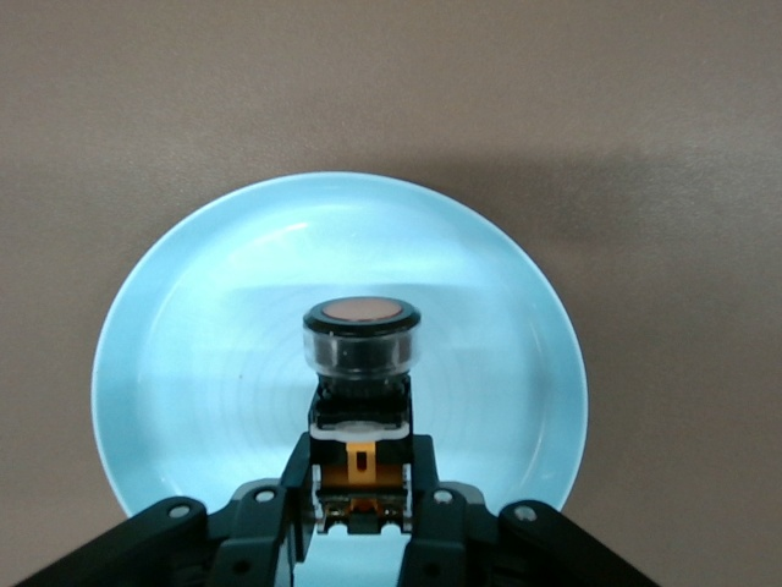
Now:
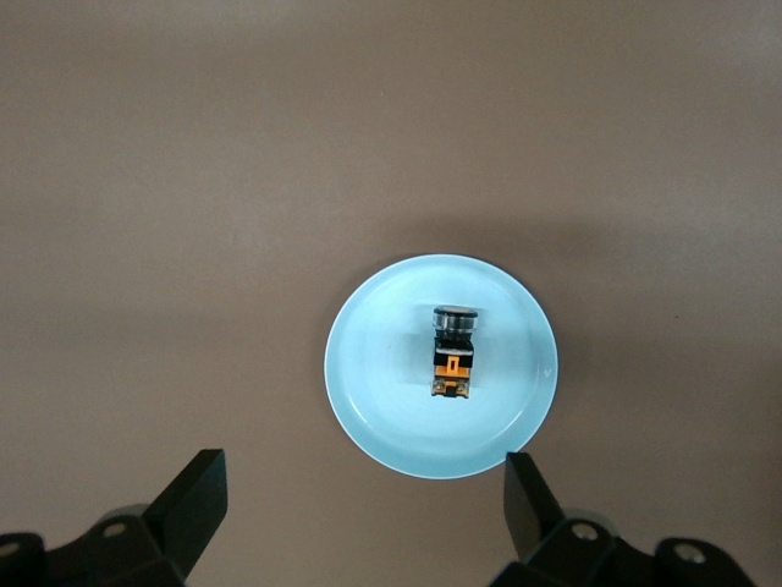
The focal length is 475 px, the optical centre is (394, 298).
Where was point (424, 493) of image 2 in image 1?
out of view
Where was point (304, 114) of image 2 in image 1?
out of view
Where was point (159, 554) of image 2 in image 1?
on the gripper
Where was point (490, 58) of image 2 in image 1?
out of view
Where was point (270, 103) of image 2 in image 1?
out of view
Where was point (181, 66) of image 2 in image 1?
out of view
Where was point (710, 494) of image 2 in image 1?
out of view
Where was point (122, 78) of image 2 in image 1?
out of view
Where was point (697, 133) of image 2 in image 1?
out of view
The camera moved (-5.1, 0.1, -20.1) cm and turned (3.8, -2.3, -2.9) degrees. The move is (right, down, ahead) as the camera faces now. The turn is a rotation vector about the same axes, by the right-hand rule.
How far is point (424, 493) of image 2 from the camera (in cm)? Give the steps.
Match in image 1: out of view, so can't triangulate
Estimated depth ≈ 41.2 cm
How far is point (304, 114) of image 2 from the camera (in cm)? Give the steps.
Match in image 1: out of view, so can't triangulate
Estimated depth ≈ 36.9 cm
